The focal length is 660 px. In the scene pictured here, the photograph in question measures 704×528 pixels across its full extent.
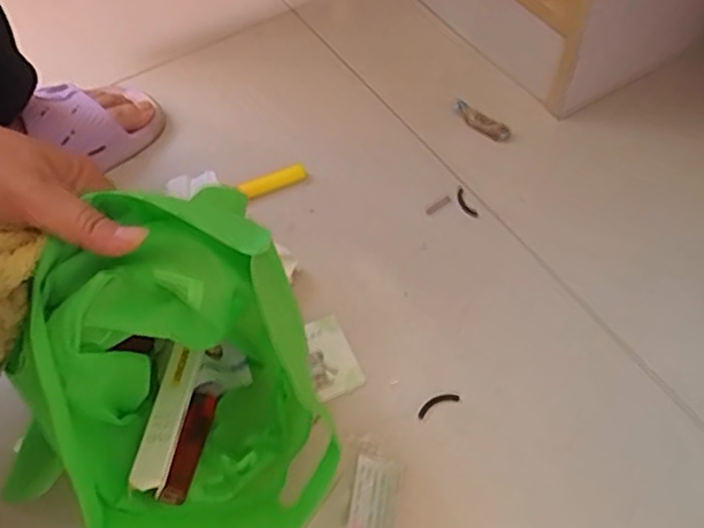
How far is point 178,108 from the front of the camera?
63.0cm

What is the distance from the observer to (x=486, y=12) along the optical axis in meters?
0.621

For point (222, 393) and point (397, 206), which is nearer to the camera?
point (222, 393)

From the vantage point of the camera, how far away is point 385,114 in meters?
0.620

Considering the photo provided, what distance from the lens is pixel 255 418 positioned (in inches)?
17.47

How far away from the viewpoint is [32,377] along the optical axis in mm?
312

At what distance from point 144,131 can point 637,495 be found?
1.628 ft

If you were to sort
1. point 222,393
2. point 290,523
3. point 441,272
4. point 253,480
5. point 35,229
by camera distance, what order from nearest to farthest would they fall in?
point 35,229 < point 290,523 < point 253,480 < point 222,393 < point 441,272

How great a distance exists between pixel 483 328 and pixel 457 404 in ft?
0.208

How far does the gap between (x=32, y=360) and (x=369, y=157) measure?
351mm

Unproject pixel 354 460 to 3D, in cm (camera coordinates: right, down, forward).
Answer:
(0.2, 12.8, 43.5)

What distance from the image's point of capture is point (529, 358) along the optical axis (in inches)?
18.53

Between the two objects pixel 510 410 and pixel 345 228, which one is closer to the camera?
pixel 510 410

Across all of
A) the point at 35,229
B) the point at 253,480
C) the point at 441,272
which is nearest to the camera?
the point at 35,229

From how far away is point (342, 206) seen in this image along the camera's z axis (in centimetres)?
55.4

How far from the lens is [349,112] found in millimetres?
622

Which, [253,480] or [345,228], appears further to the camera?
[345,228]

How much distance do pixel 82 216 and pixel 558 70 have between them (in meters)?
0.451

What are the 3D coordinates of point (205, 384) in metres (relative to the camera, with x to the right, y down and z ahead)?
(-0.098, 0.080, 0.447)

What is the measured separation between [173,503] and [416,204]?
0.966 ft

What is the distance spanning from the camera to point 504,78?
0.650 meters

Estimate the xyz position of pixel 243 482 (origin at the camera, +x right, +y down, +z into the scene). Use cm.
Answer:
(-6.6, 13.3, 41.0)

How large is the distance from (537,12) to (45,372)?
467mm
